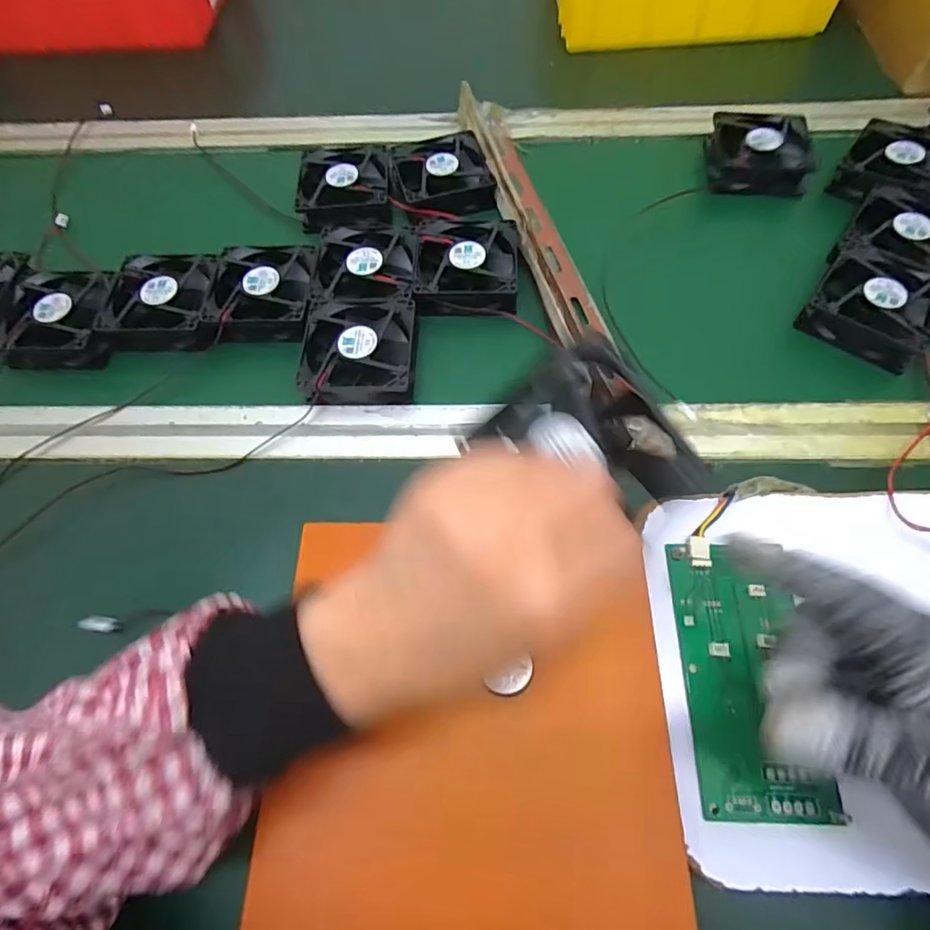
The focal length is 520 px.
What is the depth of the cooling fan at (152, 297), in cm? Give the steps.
Endpoints: (101, 324), (212, 325)
Actual size ≈ 8.8 cm
Apparent size = sqrt((212 - 101)^2 + (325 - 324)^2) = 111 px
Distance from the camera = focal length * actual size / apparent size = 520 * 8.8 / 111 = 41.2 cm
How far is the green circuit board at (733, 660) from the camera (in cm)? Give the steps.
Endpoints: (720, 545), (777, 824)
Actual size ≈ 14.9 cm
Apparent size = sqrt((777 - 720)^2 + (824 - 545)^2) = 285 px
Distance from the camera = focal length * actual size / apparent size = 520 * 14.9 / 285 = 27.2 cm
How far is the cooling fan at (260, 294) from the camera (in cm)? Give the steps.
Endpoints: (210, 293), (310, 293)
Actual size ≈ 8.0 cm
Apparent size = 310 - 210 = 100 px
Distance from the camera = focal length * actual size / apparent size = 520 * 8.0 / 100 = 41.6 cm
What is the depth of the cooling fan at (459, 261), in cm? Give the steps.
Endpoints: (414, 267), (518, 267)
Actual size ≈ 8.5 cm
Apparent size = 518 - 414 = 104 px
Distance from the camera = focal length * actual size / apparent size = 520 * 8.5 / 104 = 42.5 cm
